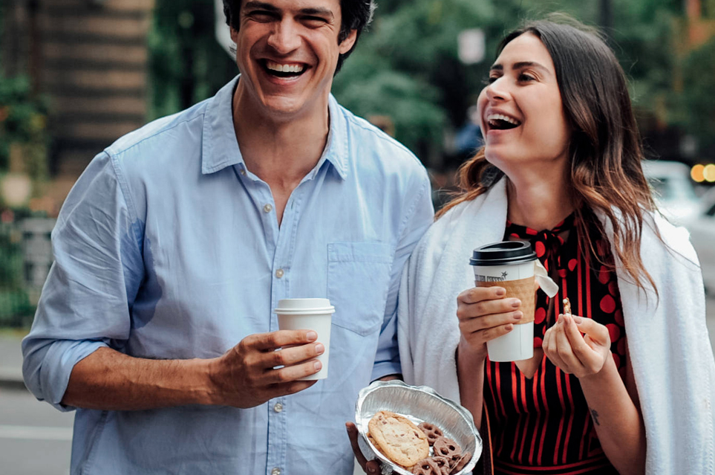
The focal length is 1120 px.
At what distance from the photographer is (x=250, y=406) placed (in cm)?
226

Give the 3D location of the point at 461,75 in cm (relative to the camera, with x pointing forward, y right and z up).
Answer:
(3054, 286, 445)

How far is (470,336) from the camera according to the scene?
2429 millimetres

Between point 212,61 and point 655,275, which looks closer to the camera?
point 655,275

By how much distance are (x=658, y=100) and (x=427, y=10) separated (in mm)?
16578

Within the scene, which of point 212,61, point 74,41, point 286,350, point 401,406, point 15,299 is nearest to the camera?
point 286,350

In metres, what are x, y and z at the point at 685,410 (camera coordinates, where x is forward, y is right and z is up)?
(2.60, 0.77, -0.40)

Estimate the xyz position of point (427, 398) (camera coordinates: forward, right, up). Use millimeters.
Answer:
(2561, 160, -368)

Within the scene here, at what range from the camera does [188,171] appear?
8.16 feet

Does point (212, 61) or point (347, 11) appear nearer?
point (347, 11)

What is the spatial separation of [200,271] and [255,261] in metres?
0.12

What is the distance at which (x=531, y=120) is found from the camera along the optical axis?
8.91 feet

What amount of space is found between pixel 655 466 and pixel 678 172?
732 inches

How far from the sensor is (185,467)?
2425 millimetres

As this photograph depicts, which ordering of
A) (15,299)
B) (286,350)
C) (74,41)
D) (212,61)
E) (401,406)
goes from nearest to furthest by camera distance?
(286,350) → (401,406) → (15,299) → (74,41) → (212,61)

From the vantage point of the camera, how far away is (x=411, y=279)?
2.75 m

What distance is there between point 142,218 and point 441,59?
2709 centimetres

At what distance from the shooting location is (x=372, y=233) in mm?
2611

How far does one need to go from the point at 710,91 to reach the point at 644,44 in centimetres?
344

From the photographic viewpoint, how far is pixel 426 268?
2.73 metres

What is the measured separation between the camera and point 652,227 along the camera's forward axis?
272cm

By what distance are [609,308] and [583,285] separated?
86 millimetres

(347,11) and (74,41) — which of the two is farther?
(74,41)
